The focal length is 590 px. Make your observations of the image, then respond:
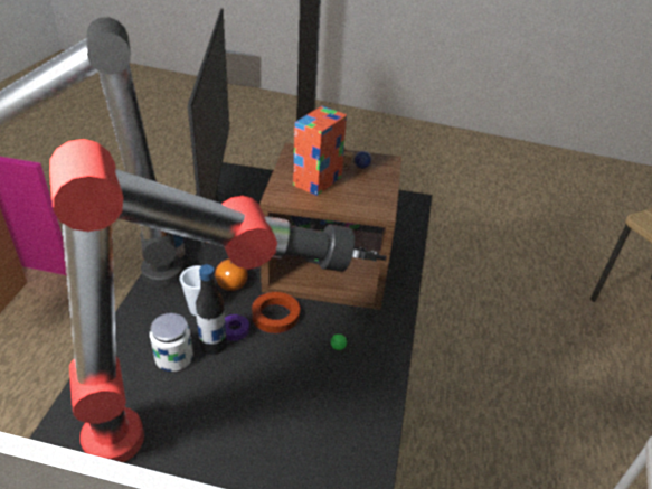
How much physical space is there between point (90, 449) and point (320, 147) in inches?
29.71

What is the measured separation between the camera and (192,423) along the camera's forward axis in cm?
117.3

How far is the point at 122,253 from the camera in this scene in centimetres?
280.4

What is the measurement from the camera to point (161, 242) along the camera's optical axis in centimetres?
138.9

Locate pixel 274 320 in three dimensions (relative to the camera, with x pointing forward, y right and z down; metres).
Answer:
(1.373, -0.122, 0.178)

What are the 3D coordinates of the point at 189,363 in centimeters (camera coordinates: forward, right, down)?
(128.3, -30.2, 26.2)

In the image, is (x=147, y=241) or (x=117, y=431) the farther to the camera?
(x=147, y=241)

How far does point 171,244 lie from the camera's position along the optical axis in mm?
1404

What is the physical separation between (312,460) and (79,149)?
28.15 inches

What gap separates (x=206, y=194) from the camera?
1.397 meters

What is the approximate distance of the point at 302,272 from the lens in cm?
151.9

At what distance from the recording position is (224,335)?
1.298 m

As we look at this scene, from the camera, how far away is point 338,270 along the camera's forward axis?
105.6 cm

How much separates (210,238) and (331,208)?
42.6 centimetres

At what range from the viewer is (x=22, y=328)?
2401mm

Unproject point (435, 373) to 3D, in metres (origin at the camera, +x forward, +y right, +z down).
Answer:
(2.355, 0.432, 0.511)

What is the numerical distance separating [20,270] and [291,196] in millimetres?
1763

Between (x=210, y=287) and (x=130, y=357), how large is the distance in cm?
27.3

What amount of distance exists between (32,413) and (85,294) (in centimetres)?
152.8
